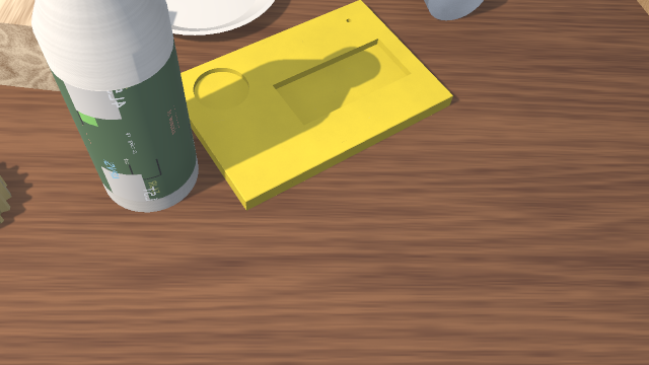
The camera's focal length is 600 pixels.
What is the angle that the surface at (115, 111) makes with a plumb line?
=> 0°
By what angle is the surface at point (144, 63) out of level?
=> 90°
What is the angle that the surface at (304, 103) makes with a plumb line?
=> 90°
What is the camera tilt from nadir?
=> 32°
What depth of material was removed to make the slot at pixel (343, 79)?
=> 6mm
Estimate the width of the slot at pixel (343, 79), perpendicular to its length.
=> 45mm
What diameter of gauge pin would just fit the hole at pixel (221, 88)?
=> 42mm
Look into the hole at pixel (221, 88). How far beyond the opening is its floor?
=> 5mm
